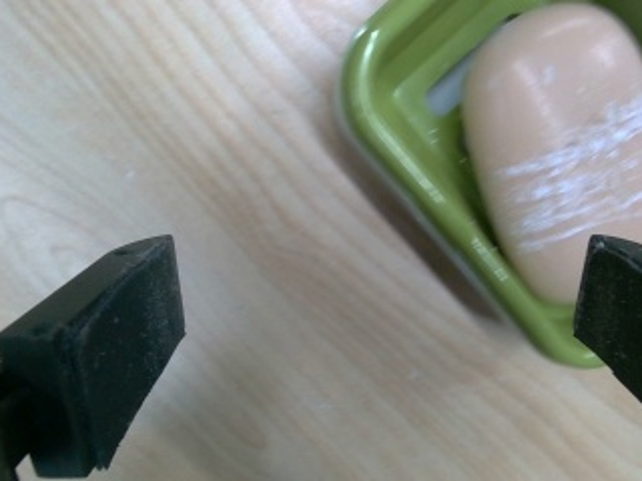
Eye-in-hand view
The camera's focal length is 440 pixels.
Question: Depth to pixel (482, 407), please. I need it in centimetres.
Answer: 17.1 cm

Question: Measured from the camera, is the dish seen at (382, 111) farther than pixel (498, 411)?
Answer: no

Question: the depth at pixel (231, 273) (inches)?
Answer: 6.1 in

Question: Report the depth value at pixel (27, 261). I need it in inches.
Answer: 5.9 in

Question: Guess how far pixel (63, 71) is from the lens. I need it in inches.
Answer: 5.5 in

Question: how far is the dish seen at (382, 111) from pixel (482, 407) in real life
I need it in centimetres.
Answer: 12.6 cm

